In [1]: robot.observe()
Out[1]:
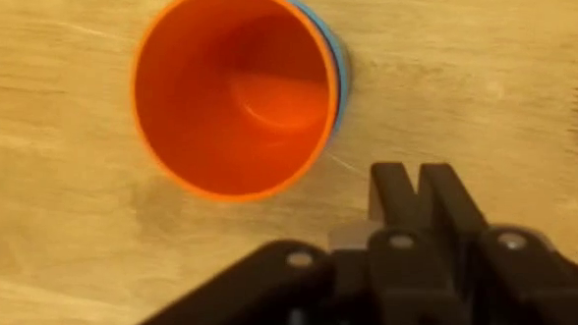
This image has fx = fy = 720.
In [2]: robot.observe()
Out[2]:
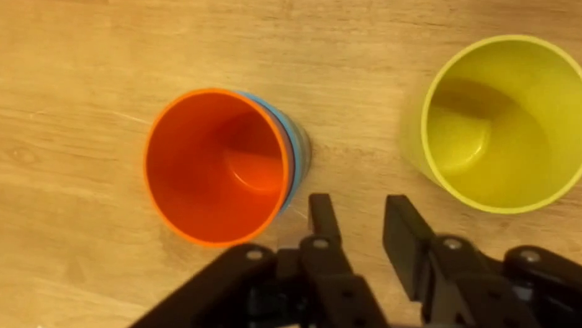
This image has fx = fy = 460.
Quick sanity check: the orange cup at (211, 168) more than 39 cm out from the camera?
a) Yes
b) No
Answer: b)
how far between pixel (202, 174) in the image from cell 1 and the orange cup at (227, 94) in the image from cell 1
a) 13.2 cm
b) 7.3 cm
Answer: b)
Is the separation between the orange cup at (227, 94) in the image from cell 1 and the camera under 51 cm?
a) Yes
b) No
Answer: a)
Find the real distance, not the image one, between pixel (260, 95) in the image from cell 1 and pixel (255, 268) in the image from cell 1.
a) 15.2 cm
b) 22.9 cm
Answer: b)
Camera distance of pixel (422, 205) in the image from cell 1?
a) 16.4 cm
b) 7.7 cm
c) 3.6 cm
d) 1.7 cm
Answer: a)
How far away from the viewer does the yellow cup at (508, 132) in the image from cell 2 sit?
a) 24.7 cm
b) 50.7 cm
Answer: a)
